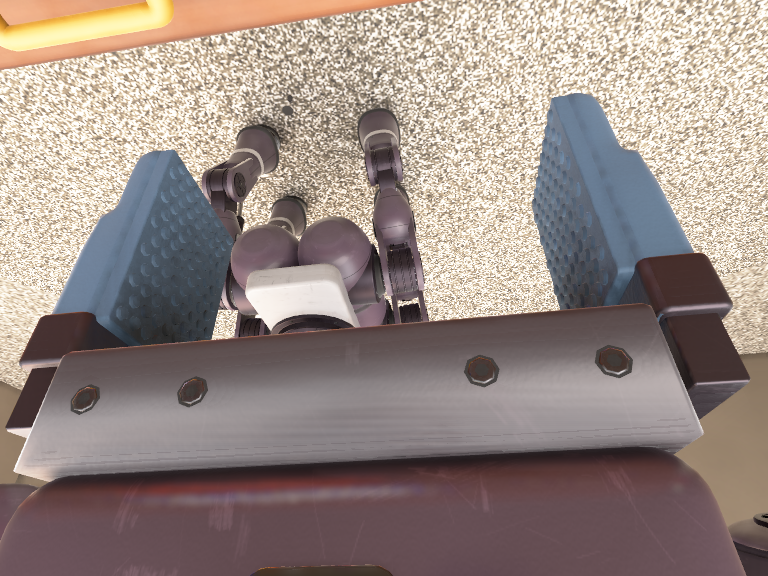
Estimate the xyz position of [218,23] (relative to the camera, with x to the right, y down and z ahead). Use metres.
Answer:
(-0.110, -0.176, 0.300)

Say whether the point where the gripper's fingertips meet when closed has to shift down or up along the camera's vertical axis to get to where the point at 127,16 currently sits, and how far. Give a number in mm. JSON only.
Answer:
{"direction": "up", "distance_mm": 84}

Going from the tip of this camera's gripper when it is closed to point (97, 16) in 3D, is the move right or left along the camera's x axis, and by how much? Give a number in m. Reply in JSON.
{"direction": "left", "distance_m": 0.116}

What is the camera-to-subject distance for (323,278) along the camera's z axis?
0.840 m

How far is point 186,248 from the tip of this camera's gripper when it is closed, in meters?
0.052

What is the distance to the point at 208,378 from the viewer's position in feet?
0.227

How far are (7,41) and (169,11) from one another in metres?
0.075

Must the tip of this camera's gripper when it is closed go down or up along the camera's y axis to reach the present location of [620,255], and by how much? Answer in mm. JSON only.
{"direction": "down", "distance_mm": 25}

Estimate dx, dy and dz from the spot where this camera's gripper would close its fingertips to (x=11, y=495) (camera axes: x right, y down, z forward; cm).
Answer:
(-43.8, 27.7, 40.7)

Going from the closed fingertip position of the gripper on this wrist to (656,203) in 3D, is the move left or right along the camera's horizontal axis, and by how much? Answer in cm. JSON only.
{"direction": "right", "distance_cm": 5.5}

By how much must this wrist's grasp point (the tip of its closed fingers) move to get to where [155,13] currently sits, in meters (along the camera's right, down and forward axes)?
(-0.091, -0.084, 0.060)

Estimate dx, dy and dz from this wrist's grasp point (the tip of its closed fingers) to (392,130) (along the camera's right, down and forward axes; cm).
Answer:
(2.6, -36.0, 98.8)

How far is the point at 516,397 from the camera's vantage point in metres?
0.061

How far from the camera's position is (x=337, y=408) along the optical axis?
63 millimetres

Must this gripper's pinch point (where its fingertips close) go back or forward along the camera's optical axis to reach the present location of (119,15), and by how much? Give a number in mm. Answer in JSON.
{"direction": "forward", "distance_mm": 62}

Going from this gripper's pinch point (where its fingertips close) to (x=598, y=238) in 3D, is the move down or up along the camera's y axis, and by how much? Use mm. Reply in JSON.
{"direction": "down", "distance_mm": 21}

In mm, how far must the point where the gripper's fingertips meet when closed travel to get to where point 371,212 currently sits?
1423

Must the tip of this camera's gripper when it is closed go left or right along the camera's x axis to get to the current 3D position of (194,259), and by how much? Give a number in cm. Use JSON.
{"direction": "left", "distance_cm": 4.7}
